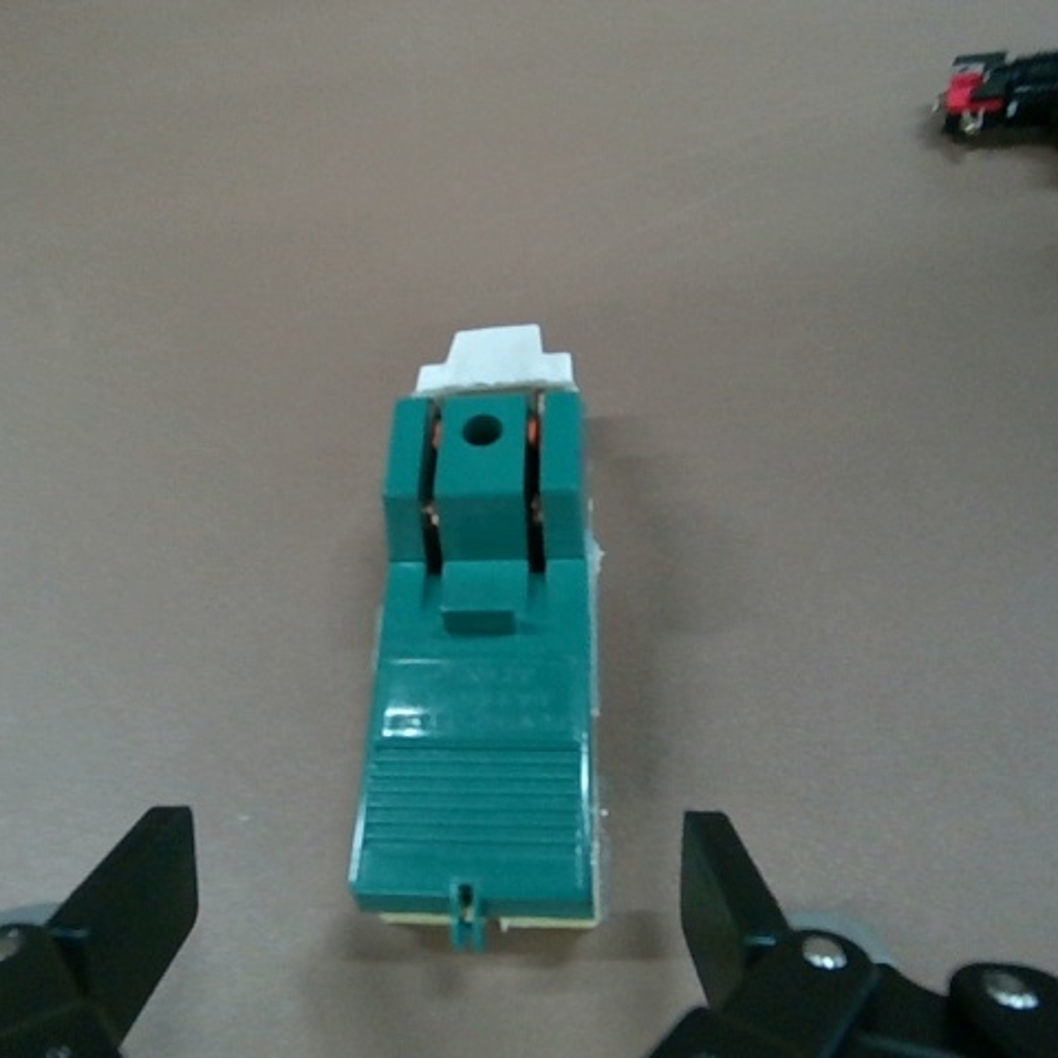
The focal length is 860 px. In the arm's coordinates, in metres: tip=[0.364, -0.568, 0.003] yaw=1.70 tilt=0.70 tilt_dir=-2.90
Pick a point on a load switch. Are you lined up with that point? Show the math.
Load switch: pixel (486, 664)
Spot straight below the gripper: (438, 861)
Gap right in the picture: about 0.011 m
Gap up in the picture: about 0.033 m
Picture right, in the arm's axes = (cos(yaw), sin(yaw)) = (cos(1.70), sin(1.70)) = (-0.129, 0.992)
Picture up, in the arm's axes = (-sin(yaw), cos(yaw)) = (-0.992, -0.129)
Move = gap right * picture right + gap up * picture up = 0.011 * (-0.129, 0.992) + 0.033 * (-0.992, -0.129) = (-0.034, 0.007) m
Goal = tip + move = (0.364, -0.568) + (-0.034, 0.007) = (0.330, -0.561) m
Length of the move = sqrt((-0.034)^2 + 0.007^2) = 0.035 m
Lined up (within 0.02 m)? 0.035 >= 0.02, so no
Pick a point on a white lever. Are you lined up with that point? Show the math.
White lever: pixel (497, 355)
Spot straight below the gripper: (438, 861)
Gap right in the picture: about 0.016 m
Gap up in the picture: about 0.112 m
Picture right, in the arm's axes = (cos(yaw), sin(yaw)) = (cos(1.70), sin(1.70)) = (-0.129, 0.992)
Picture up, in the arm's axes = (-sin(yaw), cos(yaw)) = (-0.992, -0.129)
Move = gap right * picture right + gap up * picture up = 0.016 * (-0.129, 0.992) + 0.112 * (-0.992, -0.129) = (-0.113, 0.001) m
Goal = tip + move = (0.364, -0.568) + (-0.113, 0.001) = (0.251, -0.567) m
Length of the move = sqrt((-0.113)^2 + 0.001^2) = 0.113 m
Lined up (within 0.02 m)? 0.113 >= 0.02, so no
